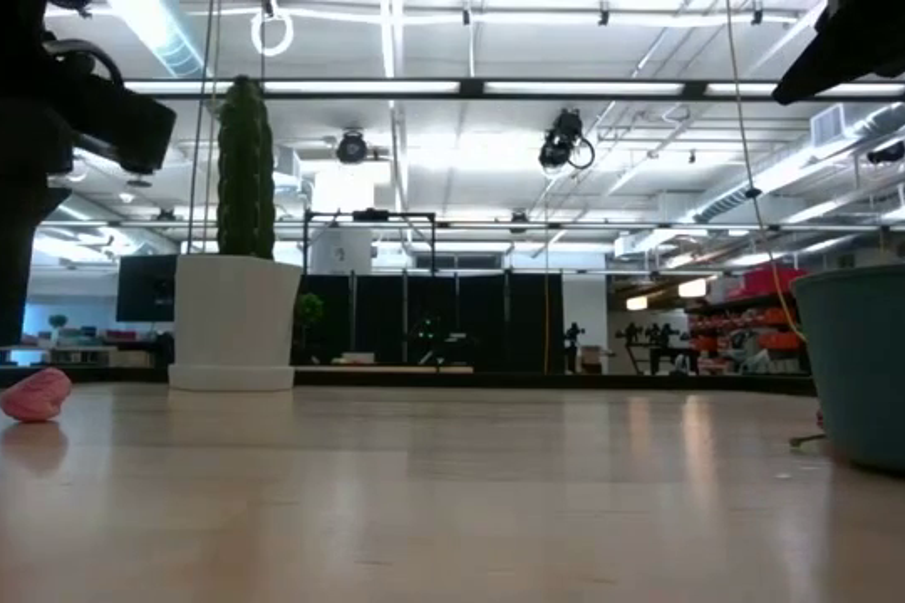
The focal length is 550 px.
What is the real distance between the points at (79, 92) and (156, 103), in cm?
3.4
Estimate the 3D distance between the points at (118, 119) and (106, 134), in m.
0.009
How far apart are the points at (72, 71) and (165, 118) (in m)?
0.04
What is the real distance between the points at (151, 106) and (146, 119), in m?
0.007
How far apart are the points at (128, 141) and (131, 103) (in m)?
0.02
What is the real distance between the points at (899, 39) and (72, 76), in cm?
40.3
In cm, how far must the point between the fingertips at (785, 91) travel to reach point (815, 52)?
2.6
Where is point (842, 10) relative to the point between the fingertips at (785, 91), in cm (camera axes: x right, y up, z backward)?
0.7, 2.9, 3.2
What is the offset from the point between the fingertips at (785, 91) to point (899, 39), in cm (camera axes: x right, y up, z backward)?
2.8, 1.0, 4.2
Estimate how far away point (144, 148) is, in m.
0.28
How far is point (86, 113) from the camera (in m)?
0.26
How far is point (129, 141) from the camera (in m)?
0.27
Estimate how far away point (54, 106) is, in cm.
19.8
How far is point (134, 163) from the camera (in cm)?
30.8
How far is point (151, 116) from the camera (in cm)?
27.6
